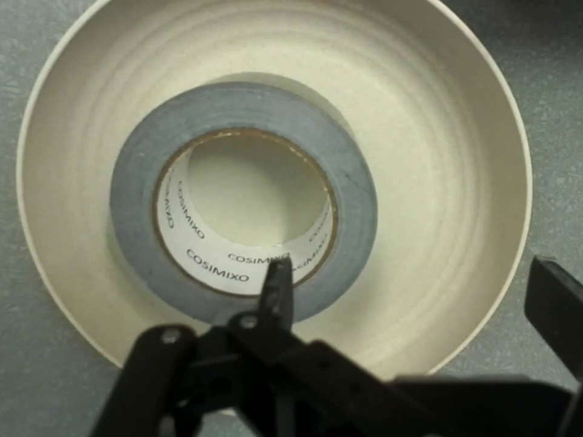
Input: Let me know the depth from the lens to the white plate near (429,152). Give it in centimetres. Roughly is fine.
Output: 23 centimetres
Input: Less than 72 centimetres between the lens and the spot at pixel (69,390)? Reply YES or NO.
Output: YES
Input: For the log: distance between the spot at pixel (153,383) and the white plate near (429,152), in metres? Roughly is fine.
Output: 0.18 metres
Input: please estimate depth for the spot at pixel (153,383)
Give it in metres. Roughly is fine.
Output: 0.09 metres
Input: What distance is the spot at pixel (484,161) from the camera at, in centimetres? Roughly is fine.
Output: 22 centimetres
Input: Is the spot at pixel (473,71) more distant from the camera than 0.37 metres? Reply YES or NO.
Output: NO
